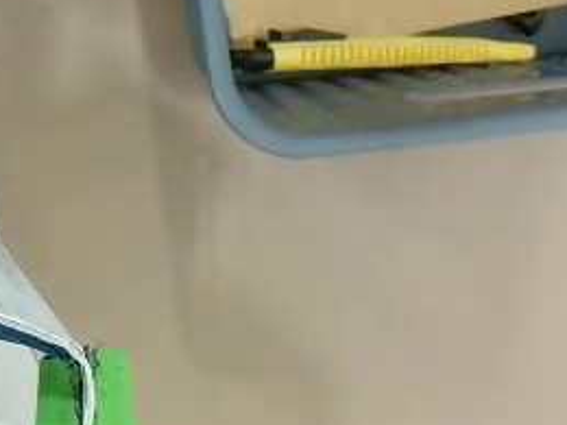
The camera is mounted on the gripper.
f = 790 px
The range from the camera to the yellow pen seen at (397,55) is 314mm.
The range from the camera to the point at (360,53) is 309mm.
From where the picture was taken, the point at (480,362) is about 394mm away.
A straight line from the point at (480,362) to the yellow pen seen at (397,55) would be 169mm long.
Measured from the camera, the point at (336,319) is 370mm away.
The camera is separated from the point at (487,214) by 377mm.
